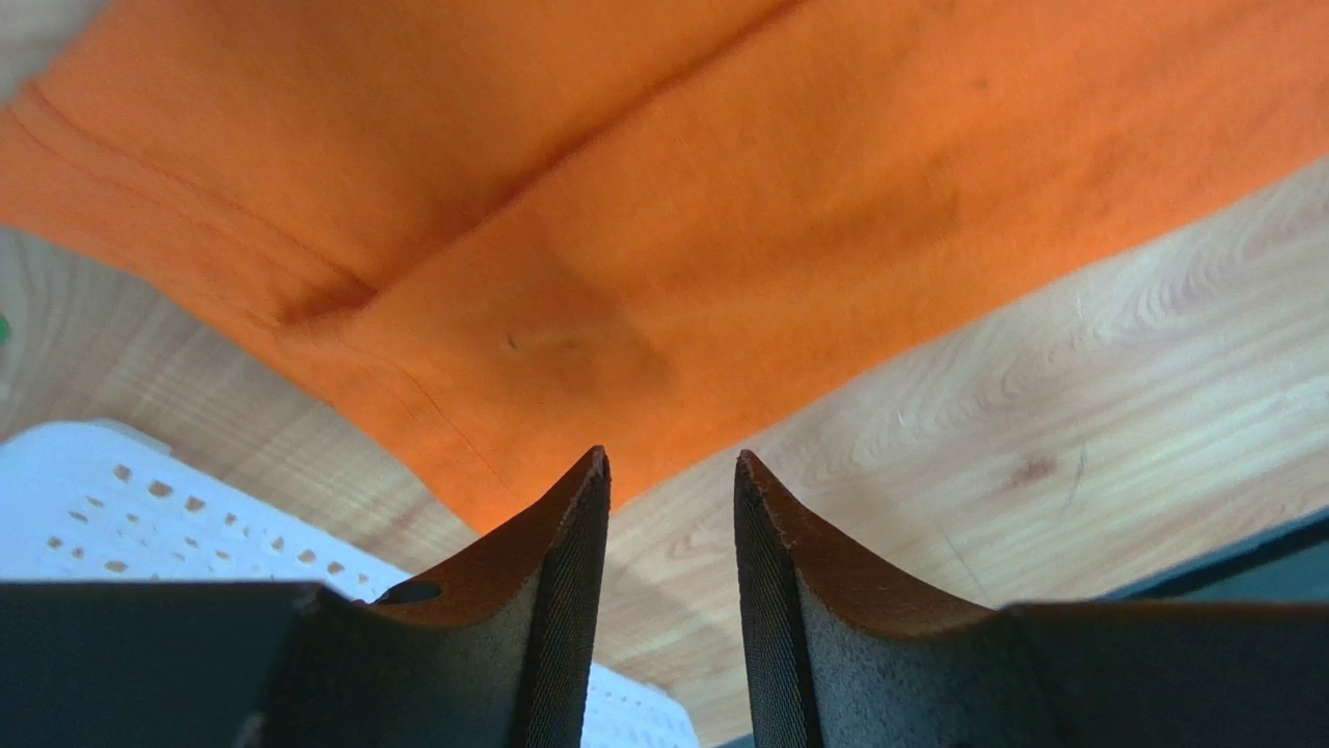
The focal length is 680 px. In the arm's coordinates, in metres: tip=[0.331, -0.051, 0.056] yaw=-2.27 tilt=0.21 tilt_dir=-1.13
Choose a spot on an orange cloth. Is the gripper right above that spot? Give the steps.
Orange cloth: at (569, 224)
Spot straight below the gripper: (658, 347)
Offset right in the picture ≈ -0.020 m
Offset up in the picture ≈ 0.039 m
Picture right, in the arm's axes = (cos(yaw), sin(yaw)) = (cos(-2.27), sin(-2.27)) = (-0.644, -0.765)
Picture up, in the arm's axes = (-sin(yaw), cos(yaw)) = (0.765, -0.644)
Move = offset right · picture right + offset up · picture up = -0.020 · (-0.644, -0.765) + 0.039 · (0.765, -0.644) = (0.043, -0.010) m
Goal = tip + move = (0.331, -0.051) + (0.043, -0.010) = (0.374, -0.061) m
Length of the move = √(0.043² + (-0.010)²) = 0.044 m
Lined up (within 0.02 m)? 0.044 ≥ 0.02, so no
